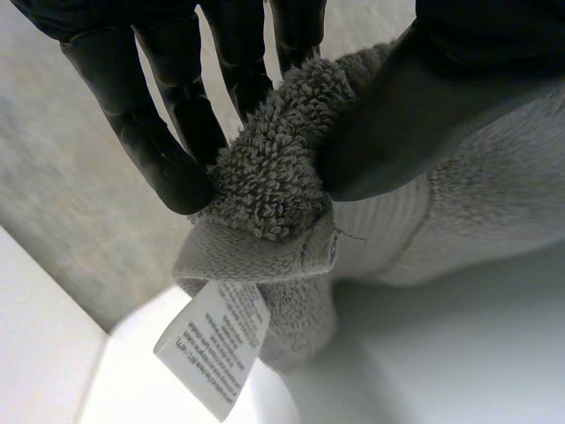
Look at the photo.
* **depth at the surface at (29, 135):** 21.2 inches
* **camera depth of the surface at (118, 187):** 23.3 inches
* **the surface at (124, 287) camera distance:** 25.0 inches
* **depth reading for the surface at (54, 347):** 19.6 inches
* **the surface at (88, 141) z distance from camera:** 22.1 inches
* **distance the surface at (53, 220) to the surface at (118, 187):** 4.7 inches
